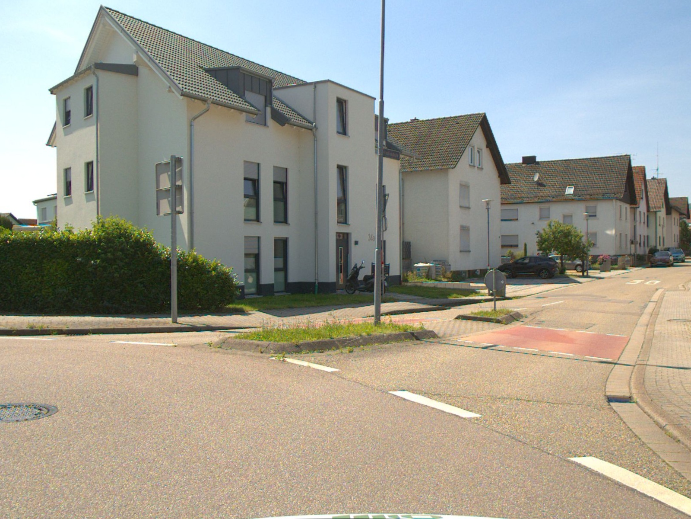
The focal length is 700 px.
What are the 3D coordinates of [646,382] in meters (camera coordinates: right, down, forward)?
(4.11, 1.59, 9.51)

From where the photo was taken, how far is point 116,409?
268 inches

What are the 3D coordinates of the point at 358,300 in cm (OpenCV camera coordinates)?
(47, 144, 2557)

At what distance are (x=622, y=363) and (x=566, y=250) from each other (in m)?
41.3

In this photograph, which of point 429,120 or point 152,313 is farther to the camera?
point 429,120

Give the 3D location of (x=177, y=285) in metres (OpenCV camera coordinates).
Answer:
(-4.12, 0.60, 17.18)

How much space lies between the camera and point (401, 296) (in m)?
28.9

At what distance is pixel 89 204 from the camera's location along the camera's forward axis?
2741cm

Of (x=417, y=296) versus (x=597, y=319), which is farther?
(x=417, y=296)

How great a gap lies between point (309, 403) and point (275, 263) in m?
21.4

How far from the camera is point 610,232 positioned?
2810 inches

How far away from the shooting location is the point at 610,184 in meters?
72.5

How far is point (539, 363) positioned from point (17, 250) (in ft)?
46.4

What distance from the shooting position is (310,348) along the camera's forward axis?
1158 centimetres

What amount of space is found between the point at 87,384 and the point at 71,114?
23.4 m

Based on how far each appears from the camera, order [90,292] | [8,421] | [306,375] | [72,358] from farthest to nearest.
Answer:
[90,292], [72,358], [306,375], [8,421]

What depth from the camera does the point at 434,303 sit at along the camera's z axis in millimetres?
26811

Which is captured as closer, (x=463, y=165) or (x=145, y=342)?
(x=145, y=342)

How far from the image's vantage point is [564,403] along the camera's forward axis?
7.87 metres

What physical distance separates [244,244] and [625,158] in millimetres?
59045

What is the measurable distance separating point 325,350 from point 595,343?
6309mm

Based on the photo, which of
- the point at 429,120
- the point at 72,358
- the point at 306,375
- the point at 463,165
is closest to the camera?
the point at 306,375

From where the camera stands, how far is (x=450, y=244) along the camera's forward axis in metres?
44.8
